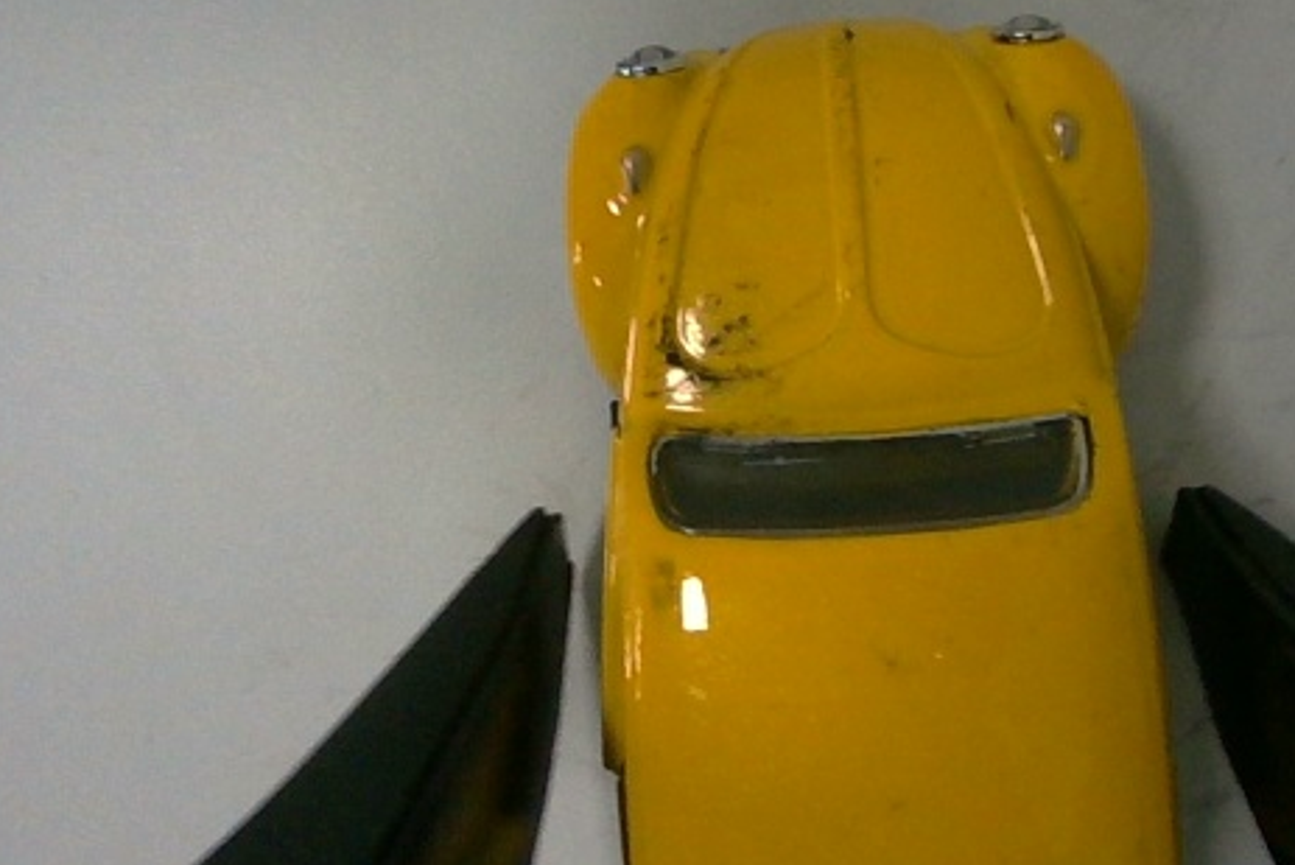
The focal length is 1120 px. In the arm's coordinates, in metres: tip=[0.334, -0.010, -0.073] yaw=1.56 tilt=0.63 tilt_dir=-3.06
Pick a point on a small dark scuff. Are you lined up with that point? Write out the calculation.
Small dark scuff: pixel (717, 331)
Spot straight below the gripper: (818, 526)
Gap right in the picture: about -0.008 m
Gap up in the picture: about 0.016 m
Picture right, in the arm's axes = (cos(yaw), sin(yaw)) = (cos(1.56), sin(1.56)) = (0.011, 1.000)
Picture up, in the arm's axes = (-sin(yaw), cos(yaw)) = (-1.000, 0.011)
Move = gap right * picture right + gap up * picture up = -0.008 * (0.011, 1.000) + 0.016 * (-1.000, 0.011) = (-0.016, -0.008) m
Goal = tip + move = (0.334, -0.010) + (-0.016, -0.008) = (0.318, -0.018) m
Distance to move = sqrt((-0.016)^2 + (-0.008)^2) = 0.018 m
Lined up (within 0.02 m)? 0.018 < 0.02, so yes
